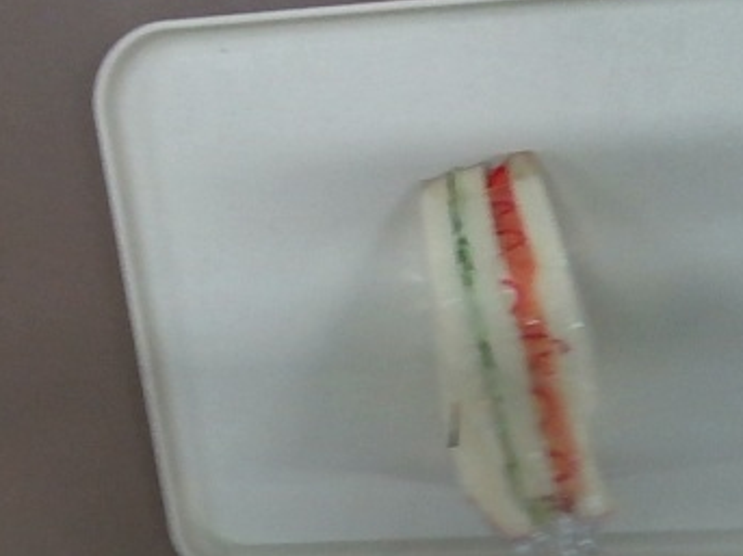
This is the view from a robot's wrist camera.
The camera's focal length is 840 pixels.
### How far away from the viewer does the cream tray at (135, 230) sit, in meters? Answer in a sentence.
The depth of the cream tray at (135, 230) is 0.364 m.

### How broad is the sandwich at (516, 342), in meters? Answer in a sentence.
Side to side, the width of the sandwich at (516, 342) is about 0.059 m.

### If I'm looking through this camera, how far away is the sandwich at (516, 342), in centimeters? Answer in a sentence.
In this image, the depth of the sandwich at (516, 342) is roughly 32.0 cm.

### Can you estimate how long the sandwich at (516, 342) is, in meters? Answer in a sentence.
The object referred to as the sandwich at (516, 342) is roughly 0.157 m long.

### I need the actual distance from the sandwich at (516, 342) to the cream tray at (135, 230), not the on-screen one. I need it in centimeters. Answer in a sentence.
Taking depth into account, the sandwich at (516, 342) and the cream tray at (135, 230) are 17.0 cm apart.

